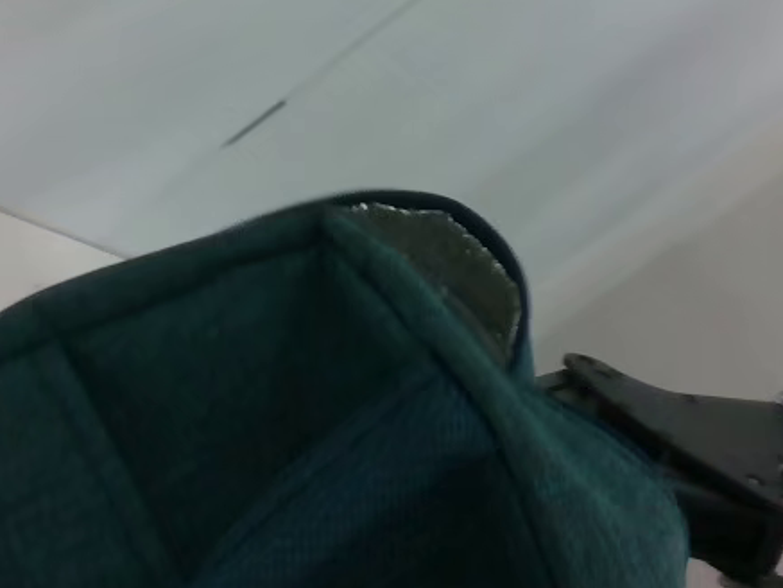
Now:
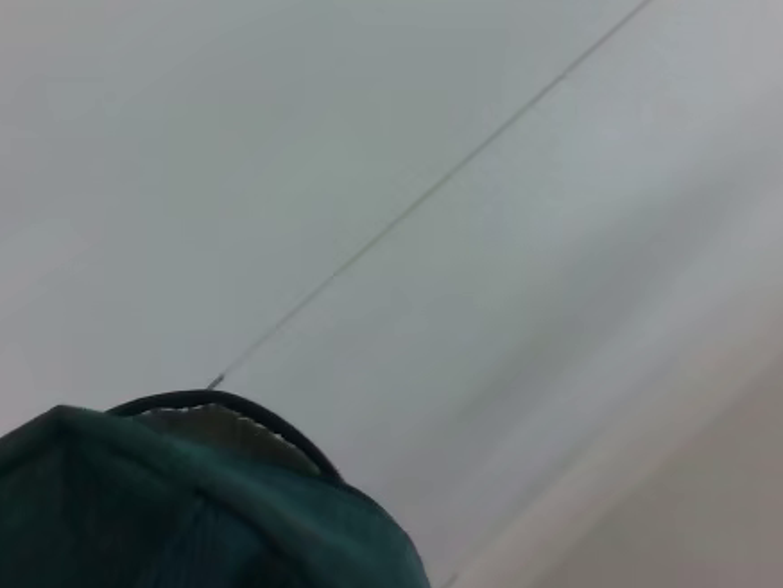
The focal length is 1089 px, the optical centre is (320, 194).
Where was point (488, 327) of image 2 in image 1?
[576, 66]
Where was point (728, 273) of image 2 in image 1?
out of view
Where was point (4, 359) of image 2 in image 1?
[44, 65]
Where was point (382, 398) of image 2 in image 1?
[453, 135]
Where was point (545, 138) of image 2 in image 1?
out of view
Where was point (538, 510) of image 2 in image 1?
[593, 251]
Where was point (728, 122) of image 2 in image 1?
out of view
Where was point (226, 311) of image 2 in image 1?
[293, 30]
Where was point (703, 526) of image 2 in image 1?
[757, 277]
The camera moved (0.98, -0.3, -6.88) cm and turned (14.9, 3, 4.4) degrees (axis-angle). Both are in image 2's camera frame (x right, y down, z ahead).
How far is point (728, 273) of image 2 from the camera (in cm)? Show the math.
In image 1: out of view, so can't triangulate
Depth ≈ 116.0 cm
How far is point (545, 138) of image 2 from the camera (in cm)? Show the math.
In image 1: out of view, so can't triangulate
Depth ≈ 72.0 cm
